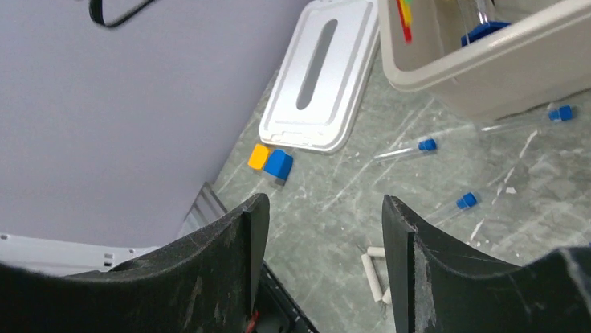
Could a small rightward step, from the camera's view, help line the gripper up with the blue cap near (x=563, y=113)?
yes
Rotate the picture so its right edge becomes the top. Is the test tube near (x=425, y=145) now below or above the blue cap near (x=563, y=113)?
below
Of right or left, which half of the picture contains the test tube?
right
